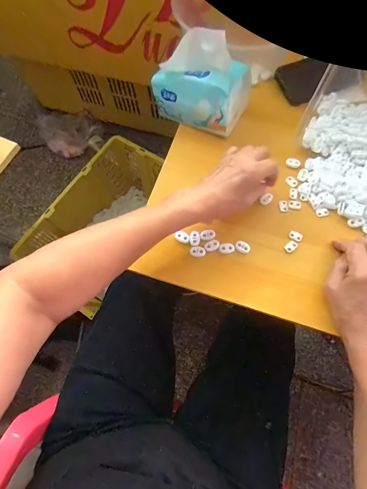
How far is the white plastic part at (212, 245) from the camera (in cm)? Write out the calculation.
Endpoints: (204, 245), (219, 245)
Real span ≈ 2.3 cm
Span in the image = 219 − 204 = 15 px
Focal length ≈ 260 px
Distance = focal length × real span ÷ span in the image = 260 × 2.3 ÷ 15 = 39.9 cm
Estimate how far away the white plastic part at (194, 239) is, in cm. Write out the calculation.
Endpoints: (194, 231), (194, 246)
Real span ≈ 2.3 cm
Span in the image = 246 − 231 = 15 px
Distance = focal length × real span ÷ span in the image = 260 × 2.3 ÷ 15 = 39.9 cm
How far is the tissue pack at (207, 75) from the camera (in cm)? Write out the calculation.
Endpoints: (203, 27), (203, 131)
Real span ≈ 16.8 cm
Span in the image = 131 − 27 = 104 px
Distance = focal length × real span ÷ span in the image = 260 × 16.8 ÷ 104 = 42.0 cm
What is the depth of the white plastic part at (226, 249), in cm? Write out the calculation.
Endpoints: (218, 248), (234, 248)
Real span ≈ 2.4 cm
Span in the image = 234 − 218 = 16 px
Distance = focal length × real span ÷ span in the image = 260 × 2.4 ÷ 16 = 39.0 cm
